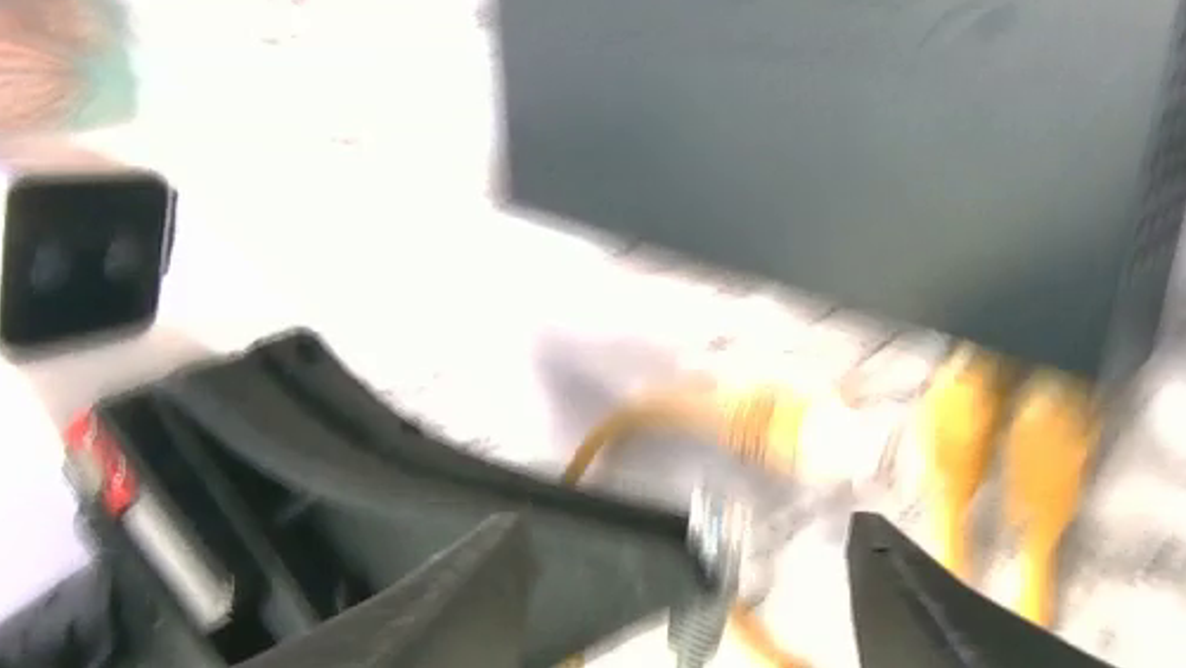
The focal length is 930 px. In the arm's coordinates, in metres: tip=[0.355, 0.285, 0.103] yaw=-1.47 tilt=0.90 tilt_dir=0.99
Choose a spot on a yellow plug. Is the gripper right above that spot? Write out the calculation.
Yellow plug: at (1056, 425)
Where the gripper would land: (912, 428)
Gap right in the picture ≈ 0.031 m
Gap up in the picture ≈ 0.009 m
Picture right, in the arm's axes = (cos(yaw), sin(yaw)) = (cos(-1.47), sin(-1.47)) = (0.101, -0.995)
Picture up, in the arm's axes = (-sin(yaw), cos(yaw)) = (0.995, 0.101)
Move = gap right * picture right + gap up * picture up = 0.031 * (0.101, -0.995) + 0.009 * (0.995, 0.101) = (0.012, -0.030) m
Target = tip + move = (0.355, 0.285) + (0.012, -0.030) = (0.367, 0.255) m
Length of the move = sqrt(0.012^2 + (-0.030)^2) = 0.032 m
Lined up (within 0.02 m)? 0.032 >= 0.02, so no
